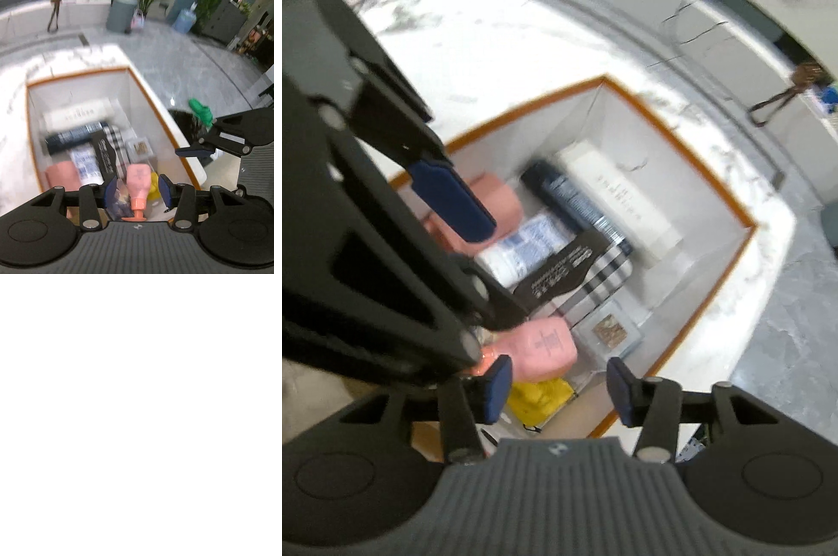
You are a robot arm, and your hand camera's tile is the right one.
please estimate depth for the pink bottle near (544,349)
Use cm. ~21.2 centimetres.
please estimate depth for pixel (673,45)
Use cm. ~124.6 centimetres.
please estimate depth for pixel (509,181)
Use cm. ~31.5 centimetres.
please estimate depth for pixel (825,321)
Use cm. ~97.4 centimetres.
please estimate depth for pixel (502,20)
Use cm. ~42.0 centimetres.
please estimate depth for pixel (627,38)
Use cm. ~119.4 centimetres.
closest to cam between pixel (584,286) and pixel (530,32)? Pixel (584,286).
